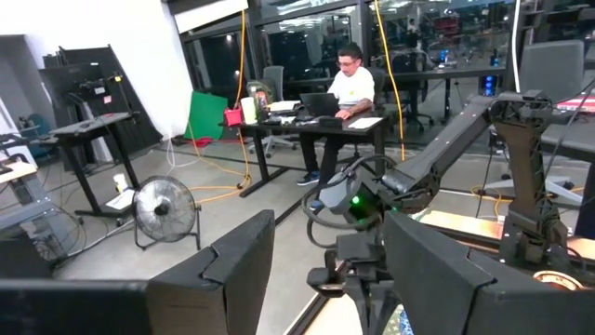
farther from camera: the spot at (172, 73) or the spot at (259, 29)? the spot at (172, 73)
I need the depth offset of the spot at (208, 118) relative to the spot at (280, 192), please. Give it in meters. around 1.78 m
The spot at (257, 150) — depth? Give it in meters. around 3.23 m
Would the spot at (562, 239) be farther from the viewpoint than the spot at (341, 144)? (Y/N) N
